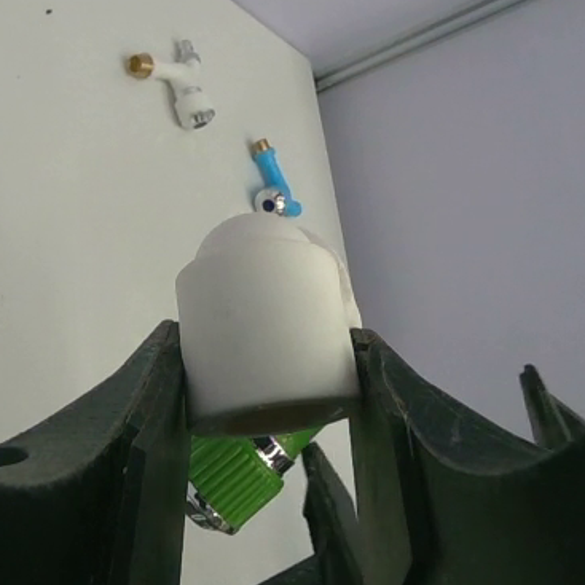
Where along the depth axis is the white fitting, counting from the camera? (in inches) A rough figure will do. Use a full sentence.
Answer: The photo places the white fitting at a depth of 5 inches.
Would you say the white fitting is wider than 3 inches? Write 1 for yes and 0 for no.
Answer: 0
